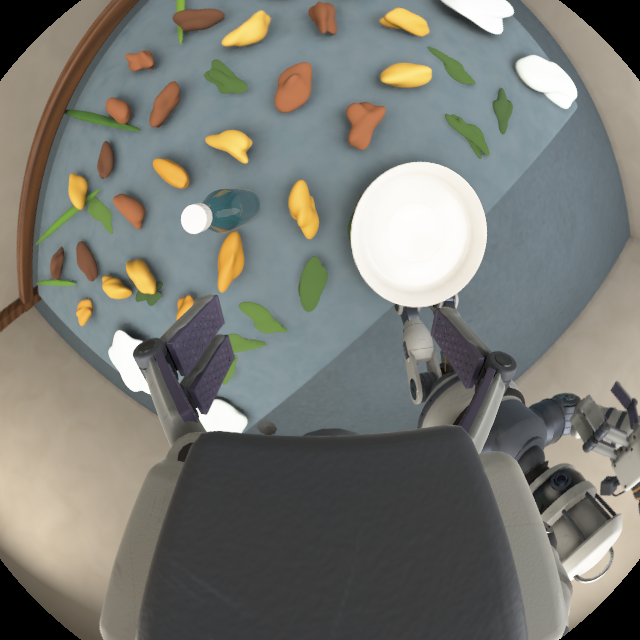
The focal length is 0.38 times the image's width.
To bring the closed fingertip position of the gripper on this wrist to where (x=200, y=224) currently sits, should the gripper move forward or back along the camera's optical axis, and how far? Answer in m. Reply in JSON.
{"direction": "forward", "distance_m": 0.092}

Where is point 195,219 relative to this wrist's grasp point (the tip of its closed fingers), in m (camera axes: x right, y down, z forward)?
(-0.141, -0.112, 0.089)

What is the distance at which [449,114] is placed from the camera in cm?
28.2

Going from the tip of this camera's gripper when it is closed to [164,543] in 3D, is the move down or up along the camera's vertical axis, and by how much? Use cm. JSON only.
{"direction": "down", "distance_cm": 1.6}

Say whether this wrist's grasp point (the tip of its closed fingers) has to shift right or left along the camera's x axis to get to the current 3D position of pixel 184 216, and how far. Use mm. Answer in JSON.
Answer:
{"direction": "left", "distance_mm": 154}

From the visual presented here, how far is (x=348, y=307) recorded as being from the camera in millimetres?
491

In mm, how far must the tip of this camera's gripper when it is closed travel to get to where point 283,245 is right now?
332

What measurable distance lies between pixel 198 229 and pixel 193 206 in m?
0.027

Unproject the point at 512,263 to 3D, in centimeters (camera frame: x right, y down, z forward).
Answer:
(123.6, -36.3, 117.0)

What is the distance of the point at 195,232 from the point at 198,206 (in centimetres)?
3.0

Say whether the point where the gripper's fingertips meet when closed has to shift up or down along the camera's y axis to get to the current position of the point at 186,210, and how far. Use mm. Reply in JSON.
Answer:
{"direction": "up", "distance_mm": 122}

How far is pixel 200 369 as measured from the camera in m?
0.107

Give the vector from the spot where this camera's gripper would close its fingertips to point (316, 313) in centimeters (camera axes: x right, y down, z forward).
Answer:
(-1.3, -1.6, 36.5)

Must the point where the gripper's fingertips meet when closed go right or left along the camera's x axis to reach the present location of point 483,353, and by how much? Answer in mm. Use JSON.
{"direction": "right", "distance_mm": 67}

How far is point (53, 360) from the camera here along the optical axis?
51.72 inches

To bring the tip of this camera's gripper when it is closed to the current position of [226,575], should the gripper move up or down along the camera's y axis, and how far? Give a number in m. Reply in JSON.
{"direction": "down", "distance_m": 0.016}

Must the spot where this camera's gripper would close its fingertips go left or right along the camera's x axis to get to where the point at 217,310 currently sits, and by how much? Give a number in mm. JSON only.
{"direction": "left", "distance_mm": 61}

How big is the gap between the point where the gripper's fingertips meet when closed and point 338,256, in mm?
328

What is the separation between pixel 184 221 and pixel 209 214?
30 mm

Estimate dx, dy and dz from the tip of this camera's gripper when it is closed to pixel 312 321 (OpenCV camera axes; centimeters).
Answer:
(-2.1, 0.0, 37.5)
